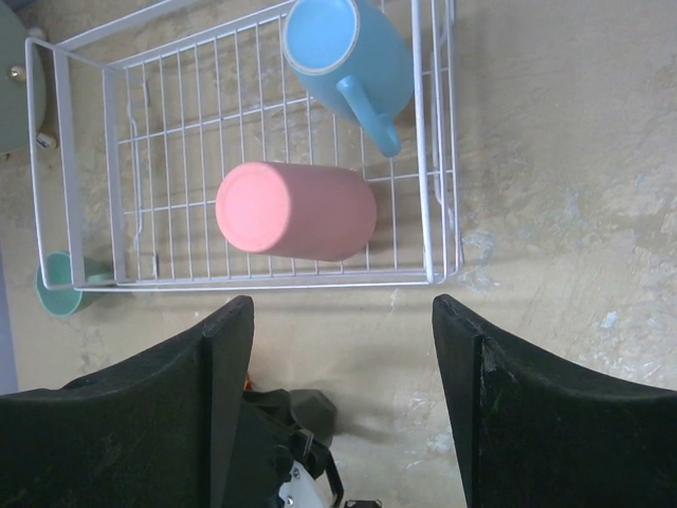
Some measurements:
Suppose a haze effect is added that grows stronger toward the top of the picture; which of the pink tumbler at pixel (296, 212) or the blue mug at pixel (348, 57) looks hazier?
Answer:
The blue mug
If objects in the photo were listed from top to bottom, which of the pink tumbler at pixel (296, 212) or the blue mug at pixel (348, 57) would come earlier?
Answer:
The blue mug
